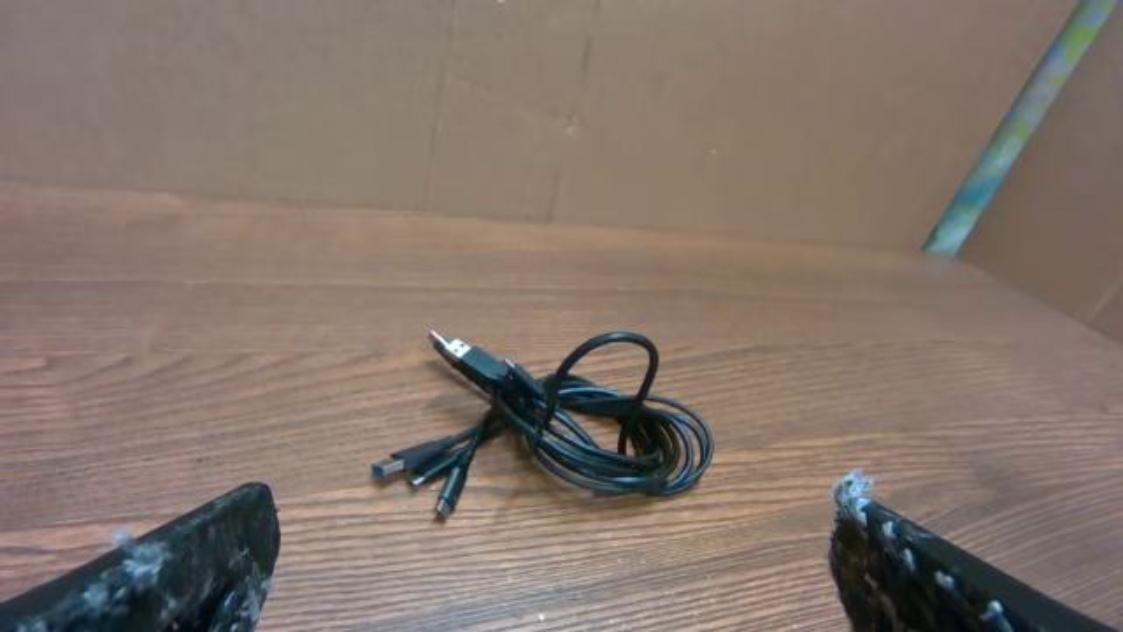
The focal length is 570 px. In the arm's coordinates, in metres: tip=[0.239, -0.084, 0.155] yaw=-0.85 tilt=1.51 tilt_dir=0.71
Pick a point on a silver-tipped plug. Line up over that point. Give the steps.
Silver-tipped plug: pixel (453, 348)
Spot straight below the gripper: below the picture
Offset right in the picture ≈ -0.038 m
Offset up in the picture ≈ 0.221 m
Picture right, in the arm's axes = (cos(yaw), sin(yaw)) = (cos(-0.85), sin(-0.85)) = (0.660, -0.751)
Picture up, in the arm's axes = (-sin(yaw), cos(yaw)) = (0.751, 0.660)
Move = offset right × picture right + offset up × picture up = -0.038 × (0.660, -0.751) + 0.221 × (0.751, 0.660) = (0.141, 0.174) m
New position = tip + move = (0.239, -0.084) + (0.141, 0.174) = (0.380, 0.090) m
Length of the move = √(0.141² + 0.174²) = 0.224 m
Lined up before moving (within 0.02 m)? 0.224 ≥ 0.02, so no
